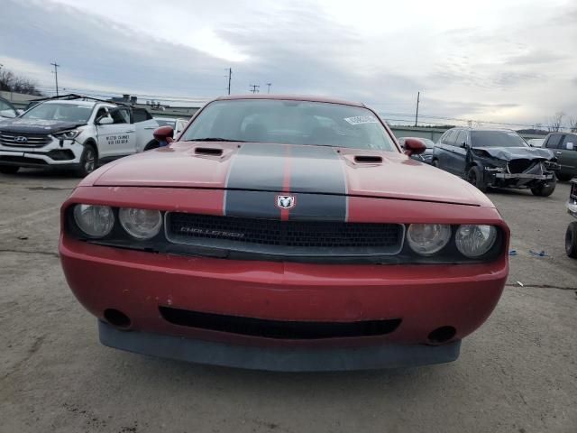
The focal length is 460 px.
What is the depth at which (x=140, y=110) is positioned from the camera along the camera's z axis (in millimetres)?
12359

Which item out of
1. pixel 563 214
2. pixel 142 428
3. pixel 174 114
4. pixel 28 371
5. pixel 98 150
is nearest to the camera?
pixel 142 428

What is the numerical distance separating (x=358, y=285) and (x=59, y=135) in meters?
8.85

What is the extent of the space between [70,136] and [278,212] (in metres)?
8.65

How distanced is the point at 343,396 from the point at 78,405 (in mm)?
1161

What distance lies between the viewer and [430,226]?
1903mm

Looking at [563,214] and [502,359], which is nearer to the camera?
[502,359]

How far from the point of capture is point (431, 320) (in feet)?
6.01

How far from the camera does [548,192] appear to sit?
10.8 m

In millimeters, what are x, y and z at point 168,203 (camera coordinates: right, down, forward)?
(-467, -51, 1784)

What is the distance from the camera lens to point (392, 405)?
2.09 meters

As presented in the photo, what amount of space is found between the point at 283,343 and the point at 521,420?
1136 millimetres

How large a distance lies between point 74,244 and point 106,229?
16 cm

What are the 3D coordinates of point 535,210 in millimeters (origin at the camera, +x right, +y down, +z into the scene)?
(4623, -109, 8594)

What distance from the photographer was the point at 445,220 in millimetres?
1805

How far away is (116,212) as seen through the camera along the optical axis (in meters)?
1.89

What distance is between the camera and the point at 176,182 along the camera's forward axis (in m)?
1.88

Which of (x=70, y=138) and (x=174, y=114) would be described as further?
(x=174, y=114)

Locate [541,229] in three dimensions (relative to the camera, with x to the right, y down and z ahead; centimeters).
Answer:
(370, 19, 673)

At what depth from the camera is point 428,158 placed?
52.0ft

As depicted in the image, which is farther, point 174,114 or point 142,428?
point 174,114

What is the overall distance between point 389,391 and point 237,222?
1.12 m

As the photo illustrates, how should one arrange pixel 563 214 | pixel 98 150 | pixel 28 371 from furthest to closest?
pixel 98 150 → pixel 563 214 → pixel 28 371
